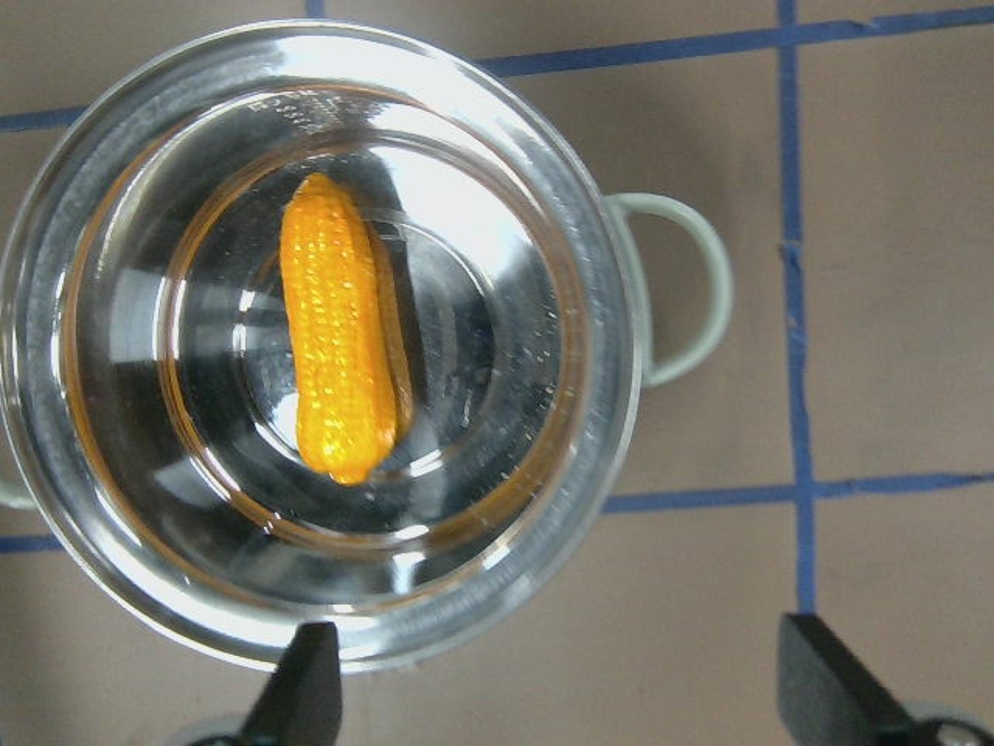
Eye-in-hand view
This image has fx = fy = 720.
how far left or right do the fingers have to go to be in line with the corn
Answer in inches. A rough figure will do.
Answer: 3 inches left
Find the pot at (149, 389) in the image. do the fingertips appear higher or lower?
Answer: lower
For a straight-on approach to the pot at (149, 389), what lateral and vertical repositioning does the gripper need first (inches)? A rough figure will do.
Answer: 7 inches left, 1 inch up
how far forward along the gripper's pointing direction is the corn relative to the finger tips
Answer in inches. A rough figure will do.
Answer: around 6 inches
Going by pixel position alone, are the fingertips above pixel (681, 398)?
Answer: no
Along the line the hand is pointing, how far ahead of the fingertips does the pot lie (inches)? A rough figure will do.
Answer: around 6 inches
